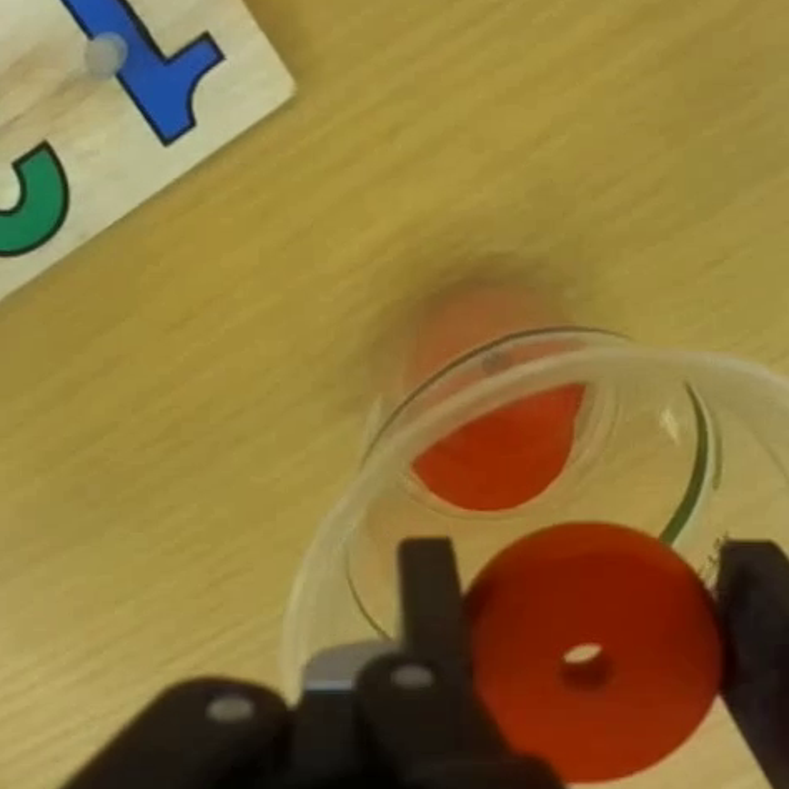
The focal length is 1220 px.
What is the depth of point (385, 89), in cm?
24.8
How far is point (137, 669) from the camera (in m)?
0.301
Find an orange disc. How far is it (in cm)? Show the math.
Position in the image: (585, 605)
Edge pixels: (537, 532), (654, 764)
Apparent size = √((654 − 537)² + (764 − 532)²) = 260 px
Real size ≈ 3.6 cm
Depth = focal length × real size / apparent size = 1220 × 3.6 / 260 = 16.9 cm
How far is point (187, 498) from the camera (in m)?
0.282
